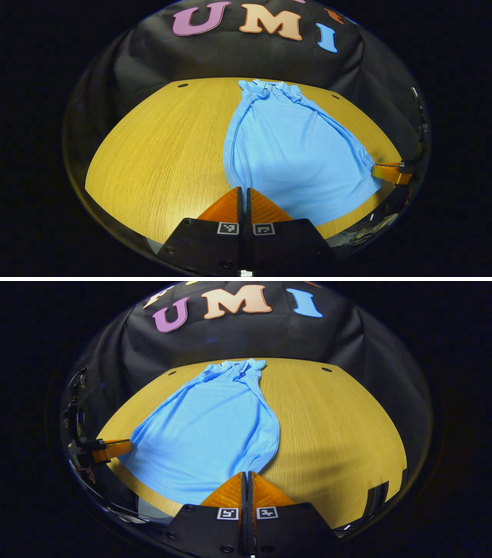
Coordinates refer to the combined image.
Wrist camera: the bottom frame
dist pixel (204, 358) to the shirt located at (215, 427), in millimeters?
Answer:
Around 627 mm.
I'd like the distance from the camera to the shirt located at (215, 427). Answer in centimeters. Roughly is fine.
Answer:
The shirt located at (215, 427) sits about 24 cm away.
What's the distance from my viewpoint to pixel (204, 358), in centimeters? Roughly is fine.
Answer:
The depth is 63 cm.
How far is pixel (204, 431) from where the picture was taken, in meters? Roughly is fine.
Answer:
Depth: 0.23 m.
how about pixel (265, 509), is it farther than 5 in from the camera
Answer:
no
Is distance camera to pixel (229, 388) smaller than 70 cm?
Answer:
yes
